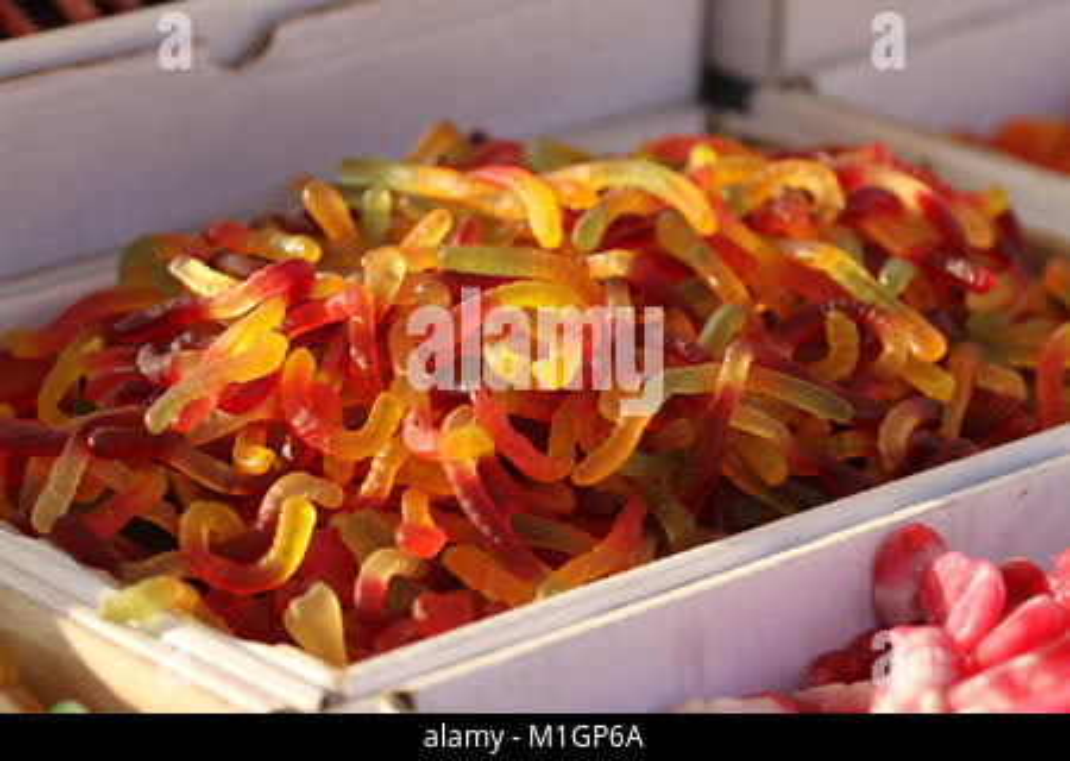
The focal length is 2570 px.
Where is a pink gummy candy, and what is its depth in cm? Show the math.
Pixel: (961, 598)
Opposite edges: (940, 557), (983, 636)
Apparent size = √((983 − 940)² + (636 − 557)²) = 90 px
Physical size ≈ 2.5 cm
Depth = focal length × physical size ÷ apparent size = 2570 × 2.5 ÷ 90 = 71.4 cm
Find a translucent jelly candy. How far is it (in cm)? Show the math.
Pixel: (904, 574)
Opposite edges: (885, 624), (919, 524)
Apparent size = √((919 − 885)² + (624 − 524)²) = 106 px
Physical size ≈ 3.0 cm
Depth = focal length × physical size ÷ apparent size = 2570 × 3.0 ÷ 106 = 72.7 cm
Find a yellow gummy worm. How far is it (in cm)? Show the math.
Pixel: (643, 181)
Opposite edges: (545, 174), (712, 208)
Apparent size = √((712 − 545)² + (208 − 174)²) = 170 px
Physical size ≈ 5.6 cm
Depth = focal length × physical size ÷ apparent size = 2570 × 5.6 ÷ 170 = 84.7 cm
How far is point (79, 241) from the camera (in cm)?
93.9
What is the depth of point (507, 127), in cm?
106.2
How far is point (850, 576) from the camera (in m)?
0.73
